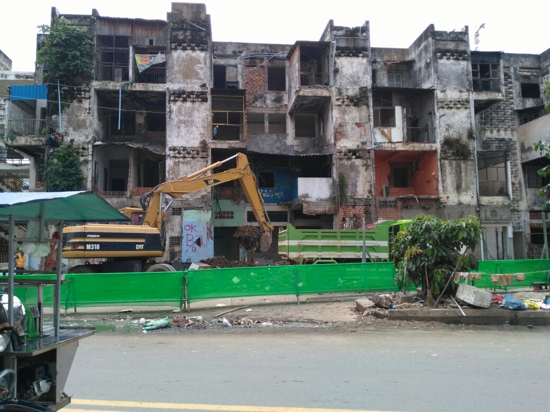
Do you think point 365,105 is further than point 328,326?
Yes

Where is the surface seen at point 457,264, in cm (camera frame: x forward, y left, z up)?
(1002, -426, -138)

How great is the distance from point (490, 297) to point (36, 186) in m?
23.4

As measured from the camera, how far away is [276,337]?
8.58 meters

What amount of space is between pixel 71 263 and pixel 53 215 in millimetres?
19792

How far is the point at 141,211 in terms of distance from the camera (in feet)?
54.5

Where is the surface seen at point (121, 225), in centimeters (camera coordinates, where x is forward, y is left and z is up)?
(1514, 544, -68)

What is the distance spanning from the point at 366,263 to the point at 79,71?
1906 centimetres

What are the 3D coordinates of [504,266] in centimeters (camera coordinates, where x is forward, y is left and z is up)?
(1421, -761, -201)

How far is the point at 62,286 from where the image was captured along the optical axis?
11.5 metres

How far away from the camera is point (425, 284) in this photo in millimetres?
10422

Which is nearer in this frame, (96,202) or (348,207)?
(96,202)

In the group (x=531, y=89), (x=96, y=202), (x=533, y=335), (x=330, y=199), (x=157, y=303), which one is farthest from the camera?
(x=531, y=89)

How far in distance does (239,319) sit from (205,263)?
28.2 ft

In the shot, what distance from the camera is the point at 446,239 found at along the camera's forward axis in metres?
10.1

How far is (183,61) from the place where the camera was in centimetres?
2447

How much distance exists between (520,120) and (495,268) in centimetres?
1824

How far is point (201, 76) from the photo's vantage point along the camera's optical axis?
24469mm

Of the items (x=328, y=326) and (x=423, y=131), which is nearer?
(x=328, y=326)

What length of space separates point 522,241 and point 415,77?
40.7ft

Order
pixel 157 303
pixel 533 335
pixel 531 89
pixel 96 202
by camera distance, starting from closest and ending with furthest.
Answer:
pixel 96 202
pixel 533 335
pixel 157 303
pixel 531 89

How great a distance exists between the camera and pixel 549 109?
532 inches

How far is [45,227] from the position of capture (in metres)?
4.30
